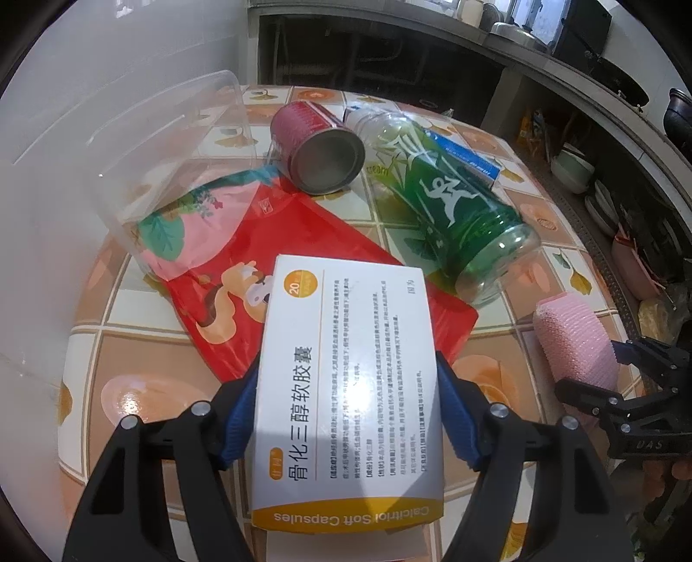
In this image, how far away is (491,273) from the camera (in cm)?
14.7

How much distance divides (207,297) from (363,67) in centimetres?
139.1

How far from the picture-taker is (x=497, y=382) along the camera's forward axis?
0.497 feet

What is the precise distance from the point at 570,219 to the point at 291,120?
2.825ft

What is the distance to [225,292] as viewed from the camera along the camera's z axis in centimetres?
14.6

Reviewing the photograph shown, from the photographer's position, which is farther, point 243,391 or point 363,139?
point 363,139

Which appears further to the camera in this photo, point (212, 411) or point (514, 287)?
point (514, 287)

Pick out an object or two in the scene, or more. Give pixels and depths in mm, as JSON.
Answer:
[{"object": "capsule box", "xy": [348, 376], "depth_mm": 93}]

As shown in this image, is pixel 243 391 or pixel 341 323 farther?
pixel 341 323

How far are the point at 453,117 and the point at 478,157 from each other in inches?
45.14

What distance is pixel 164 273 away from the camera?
0.446ft

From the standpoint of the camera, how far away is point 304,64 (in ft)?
3.284

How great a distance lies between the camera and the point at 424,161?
0.171 m

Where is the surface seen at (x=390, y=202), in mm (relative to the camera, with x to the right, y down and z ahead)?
(40, -82, 231)

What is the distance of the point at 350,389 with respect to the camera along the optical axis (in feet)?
0.297

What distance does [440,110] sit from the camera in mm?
1021

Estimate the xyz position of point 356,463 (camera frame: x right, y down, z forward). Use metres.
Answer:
(0.003, 0.056, 0.075)
